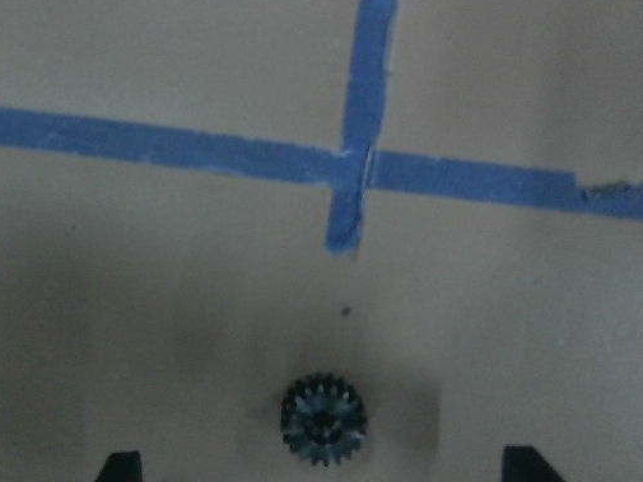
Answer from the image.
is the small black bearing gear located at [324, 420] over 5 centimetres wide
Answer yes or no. No
